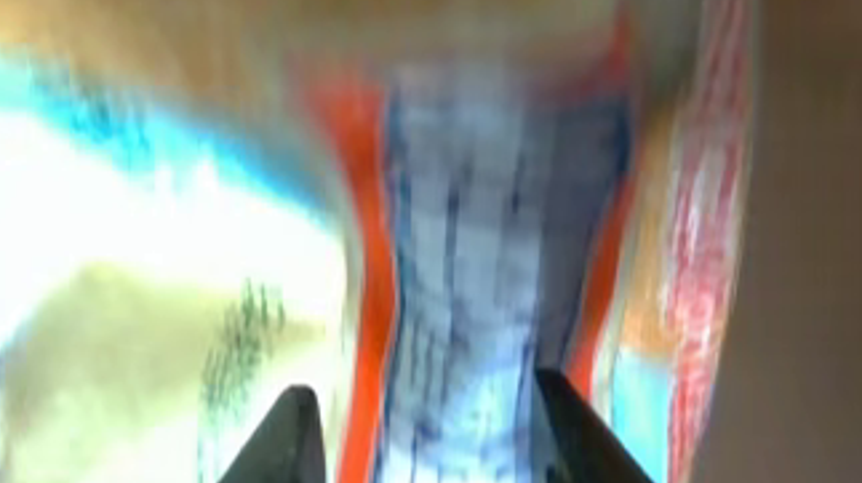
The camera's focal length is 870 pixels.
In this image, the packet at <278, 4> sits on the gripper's left.
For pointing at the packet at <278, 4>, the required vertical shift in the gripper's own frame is up.
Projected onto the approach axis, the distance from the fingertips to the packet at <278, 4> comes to 47 mm.
